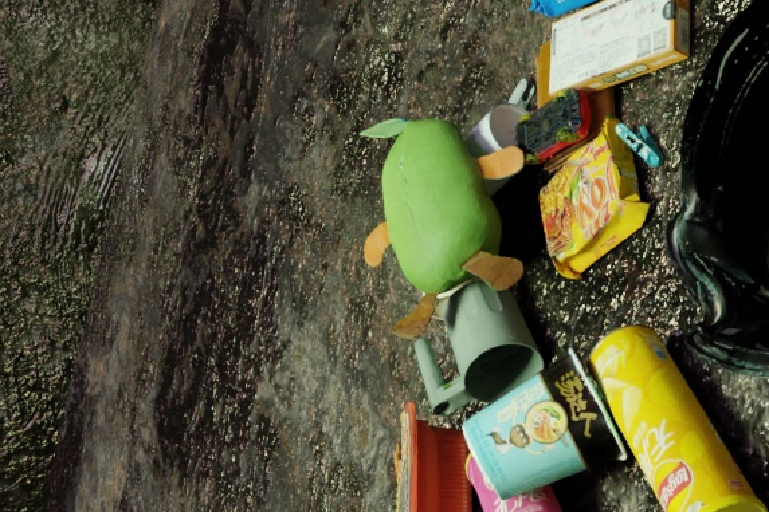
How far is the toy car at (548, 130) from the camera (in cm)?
118.7
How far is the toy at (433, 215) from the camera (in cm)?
125.1
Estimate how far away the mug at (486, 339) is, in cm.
125.6
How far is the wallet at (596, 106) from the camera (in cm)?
121.8
